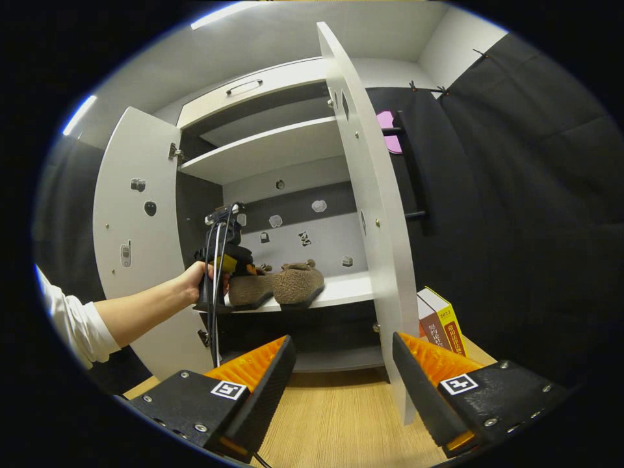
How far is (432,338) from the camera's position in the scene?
36.5 centimetres

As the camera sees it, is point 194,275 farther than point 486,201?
No

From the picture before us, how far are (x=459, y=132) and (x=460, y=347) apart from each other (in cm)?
100.4

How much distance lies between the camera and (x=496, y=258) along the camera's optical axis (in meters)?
0.590

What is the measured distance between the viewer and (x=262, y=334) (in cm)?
65.3

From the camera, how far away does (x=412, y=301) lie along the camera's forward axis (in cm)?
13.6

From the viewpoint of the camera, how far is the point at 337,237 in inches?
28.49

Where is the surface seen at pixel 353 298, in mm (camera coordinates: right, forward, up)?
(84, 408, -152)

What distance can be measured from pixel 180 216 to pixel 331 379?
27.33 inches

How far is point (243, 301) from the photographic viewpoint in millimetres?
427

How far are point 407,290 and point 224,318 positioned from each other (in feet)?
2.204

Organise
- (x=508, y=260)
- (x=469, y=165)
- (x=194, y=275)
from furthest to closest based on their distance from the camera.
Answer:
(x=469, y=165)
(x=508, y=260)
(x=194, y=275)

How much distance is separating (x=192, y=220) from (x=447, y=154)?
1050 millimetres

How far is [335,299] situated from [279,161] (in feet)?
1.774

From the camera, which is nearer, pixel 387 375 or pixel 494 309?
pixel 387 375

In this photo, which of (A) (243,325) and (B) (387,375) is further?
(A) (243,325)

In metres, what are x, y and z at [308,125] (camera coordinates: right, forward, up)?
(-0.018, 0.455, 0.309)

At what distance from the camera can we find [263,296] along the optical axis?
0.460 m

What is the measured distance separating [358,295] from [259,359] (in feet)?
1.092

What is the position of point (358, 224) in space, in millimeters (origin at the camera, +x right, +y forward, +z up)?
(162, 711, 38)

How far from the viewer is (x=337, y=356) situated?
44.8 centimetres

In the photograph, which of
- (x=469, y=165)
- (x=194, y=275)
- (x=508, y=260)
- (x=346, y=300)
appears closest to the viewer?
(x=194, y=275)

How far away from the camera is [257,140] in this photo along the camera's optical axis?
1.578 ft
